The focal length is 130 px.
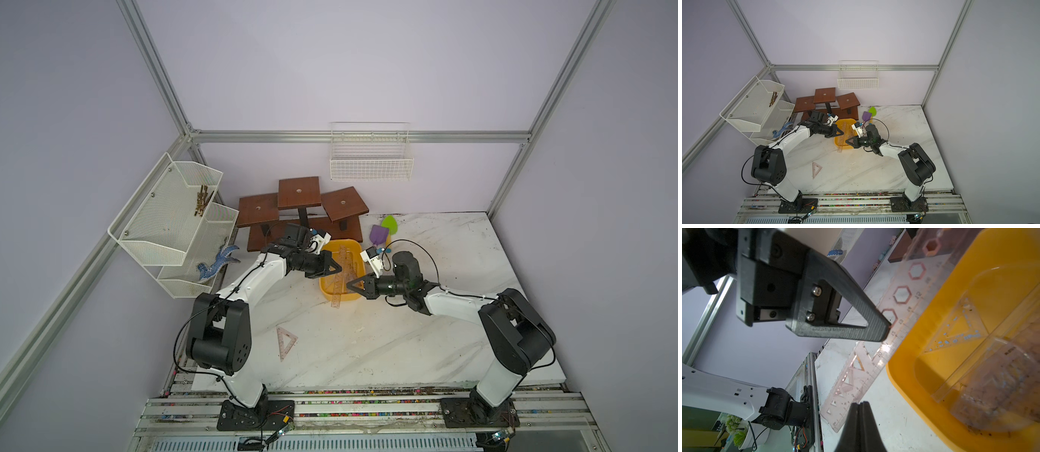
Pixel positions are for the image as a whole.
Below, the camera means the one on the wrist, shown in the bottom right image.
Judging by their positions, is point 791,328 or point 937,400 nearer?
point 791,328

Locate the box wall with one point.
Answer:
(905, 382)

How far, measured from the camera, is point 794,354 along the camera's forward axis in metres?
0.661

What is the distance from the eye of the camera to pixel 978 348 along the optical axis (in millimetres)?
174

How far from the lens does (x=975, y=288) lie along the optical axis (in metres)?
0.210

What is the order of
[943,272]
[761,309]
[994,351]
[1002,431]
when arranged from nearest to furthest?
[943,272] → [761,309] → [1002,431] → [994,351]

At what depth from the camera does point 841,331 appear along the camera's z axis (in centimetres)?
10.2

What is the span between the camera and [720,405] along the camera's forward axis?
0.289 m

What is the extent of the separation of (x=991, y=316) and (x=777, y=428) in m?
0.532

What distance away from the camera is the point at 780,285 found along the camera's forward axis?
97mm

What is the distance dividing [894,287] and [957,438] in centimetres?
14.2

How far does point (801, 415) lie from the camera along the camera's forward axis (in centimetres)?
39.4

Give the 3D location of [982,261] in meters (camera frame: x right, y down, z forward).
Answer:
(0.201, -0.115, 0.203)

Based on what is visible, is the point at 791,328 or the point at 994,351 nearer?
the point at 791,328

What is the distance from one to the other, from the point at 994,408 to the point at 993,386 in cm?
2.3

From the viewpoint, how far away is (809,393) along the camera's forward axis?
18.08 inches

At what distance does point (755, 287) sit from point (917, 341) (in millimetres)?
231

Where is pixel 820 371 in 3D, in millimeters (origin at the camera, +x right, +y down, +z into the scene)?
(-155, 127, 504)
